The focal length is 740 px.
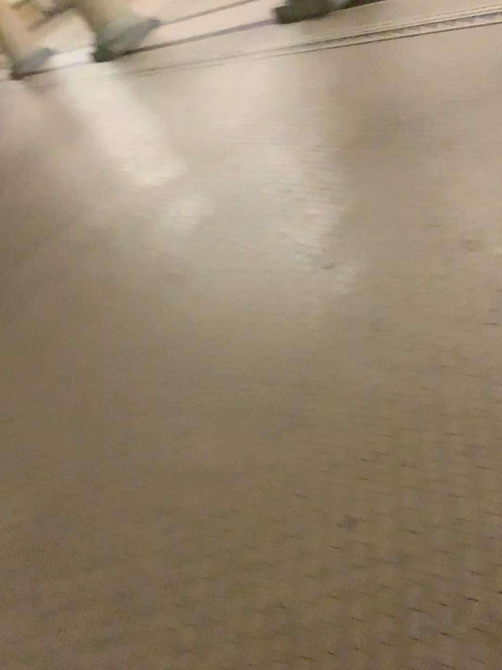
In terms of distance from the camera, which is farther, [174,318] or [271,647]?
[174,318]

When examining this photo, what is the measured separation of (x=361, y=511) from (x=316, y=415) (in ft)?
1.26

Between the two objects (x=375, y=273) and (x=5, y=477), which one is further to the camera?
(x=5, y=477)

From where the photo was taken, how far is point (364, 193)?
279 cm

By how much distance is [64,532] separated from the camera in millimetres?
2163

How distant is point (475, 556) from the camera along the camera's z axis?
1381 millimetres

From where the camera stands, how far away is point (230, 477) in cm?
195

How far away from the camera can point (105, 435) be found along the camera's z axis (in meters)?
2.45

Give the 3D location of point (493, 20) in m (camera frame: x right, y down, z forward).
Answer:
(1.18, -1.53, 3.48)

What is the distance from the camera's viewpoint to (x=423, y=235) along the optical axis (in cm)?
233

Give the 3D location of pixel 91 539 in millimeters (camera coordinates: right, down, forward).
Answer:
(-436, 560, 2066)

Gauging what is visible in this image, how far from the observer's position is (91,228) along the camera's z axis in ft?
14.3

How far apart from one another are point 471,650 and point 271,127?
10.7ft

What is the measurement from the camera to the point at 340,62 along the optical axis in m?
4.33

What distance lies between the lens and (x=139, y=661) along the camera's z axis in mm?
1641

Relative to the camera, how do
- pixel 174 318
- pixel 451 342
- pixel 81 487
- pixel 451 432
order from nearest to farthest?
1. pixel 451 432
2. pixel 451 342
3. pixel 81 487
4. pixel 174 318

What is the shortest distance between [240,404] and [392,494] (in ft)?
2.21

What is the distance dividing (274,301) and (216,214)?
109 cm

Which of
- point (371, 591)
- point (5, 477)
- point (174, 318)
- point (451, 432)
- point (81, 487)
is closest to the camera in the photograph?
point (371, 591)

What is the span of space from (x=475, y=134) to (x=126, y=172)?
9.30 ft

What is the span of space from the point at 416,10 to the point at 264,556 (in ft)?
12.3

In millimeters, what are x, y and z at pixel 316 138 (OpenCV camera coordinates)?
(318, -956, 3531)

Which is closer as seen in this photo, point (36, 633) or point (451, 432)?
point (451, 432)
